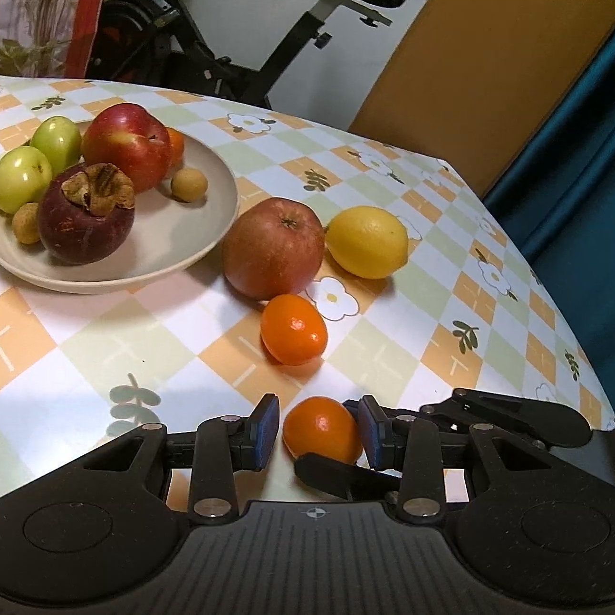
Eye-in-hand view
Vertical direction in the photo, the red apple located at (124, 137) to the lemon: down.
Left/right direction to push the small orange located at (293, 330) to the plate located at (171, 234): left.
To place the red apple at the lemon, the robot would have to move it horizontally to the right in the image.
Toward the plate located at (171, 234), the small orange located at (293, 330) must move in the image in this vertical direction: up.
